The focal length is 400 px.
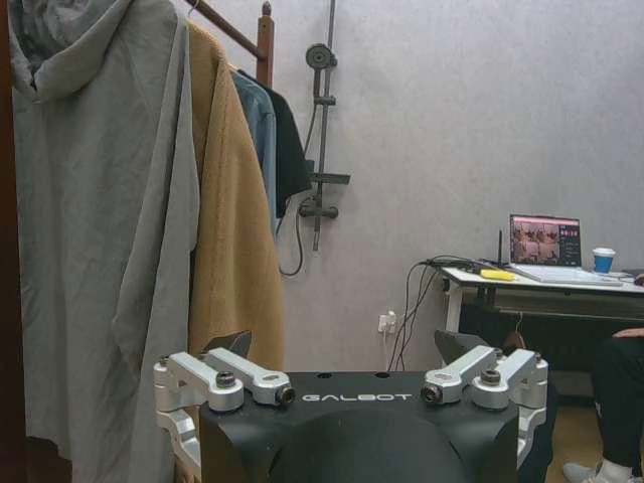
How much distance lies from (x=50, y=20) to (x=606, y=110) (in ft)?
7.512

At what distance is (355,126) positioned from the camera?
1941 millimetres

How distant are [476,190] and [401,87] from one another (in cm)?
63.0

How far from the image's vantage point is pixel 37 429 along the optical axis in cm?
54.9

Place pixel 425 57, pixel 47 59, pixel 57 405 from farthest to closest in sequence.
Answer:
pixel 425 57
pixel 57 405
pixel 47 59

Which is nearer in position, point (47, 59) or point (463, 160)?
point (47, 59)

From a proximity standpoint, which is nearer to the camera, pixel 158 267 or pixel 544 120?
pixel 158 267

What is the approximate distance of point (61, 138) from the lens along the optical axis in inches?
18.82

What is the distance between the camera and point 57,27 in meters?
0.457

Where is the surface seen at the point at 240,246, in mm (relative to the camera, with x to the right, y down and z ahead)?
(-114, 0, 549)

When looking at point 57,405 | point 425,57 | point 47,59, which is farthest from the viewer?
point 425,57

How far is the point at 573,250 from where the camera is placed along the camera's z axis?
181.3cm

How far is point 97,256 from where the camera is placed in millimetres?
480

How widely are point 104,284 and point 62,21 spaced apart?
0.308m

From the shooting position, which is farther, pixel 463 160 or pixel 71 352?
pixel 463 160

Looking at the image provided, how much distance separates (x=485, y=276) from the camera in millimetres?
1554

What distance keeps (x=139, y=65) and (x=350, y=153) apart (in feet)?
5.105

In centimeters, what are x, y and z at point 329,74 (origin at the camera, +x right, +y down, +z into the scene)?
(2.7, -81.3, 187.7)

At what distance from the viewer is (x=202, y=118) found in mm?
527

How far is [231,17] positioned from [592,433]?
2.640 meters

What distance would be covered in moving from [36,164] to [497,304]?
1.533 metres

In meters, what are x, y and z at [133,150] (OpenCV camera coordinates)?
(-0.226, -0.113, 0.468)

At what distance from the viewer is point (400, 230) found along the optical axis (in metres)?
1.999
